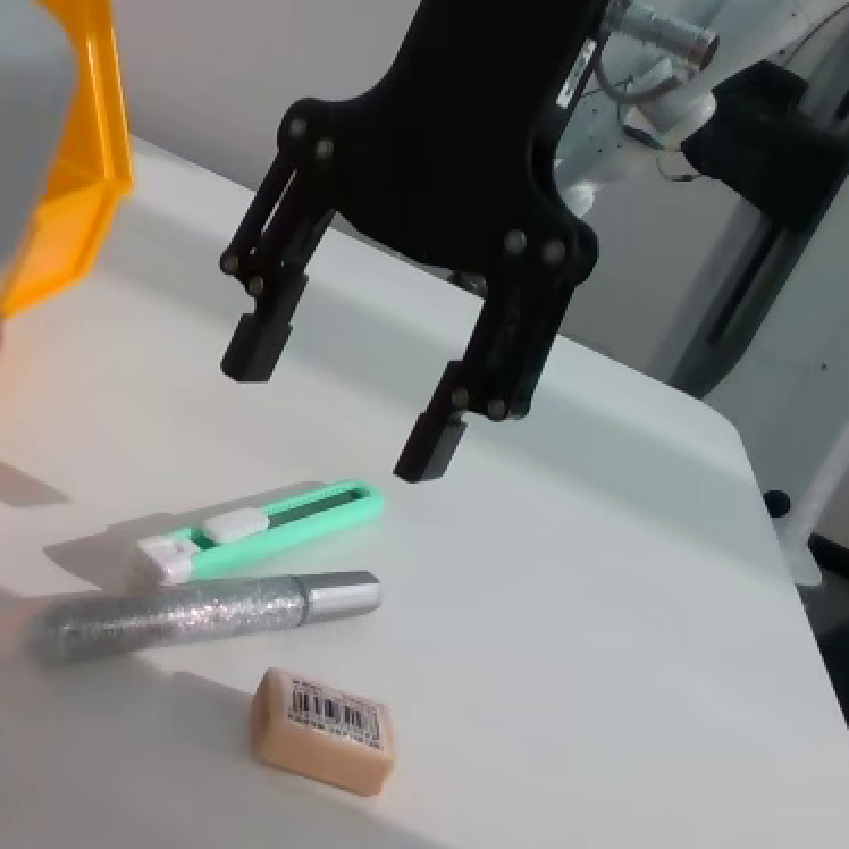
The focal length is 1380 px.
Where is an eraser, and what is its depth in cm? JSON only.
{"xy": [325, 727], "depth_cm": 32.0}
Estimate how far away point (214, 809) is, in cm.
30.1
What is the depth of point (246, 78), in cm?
80.3
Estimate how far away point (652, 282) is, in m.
2.324
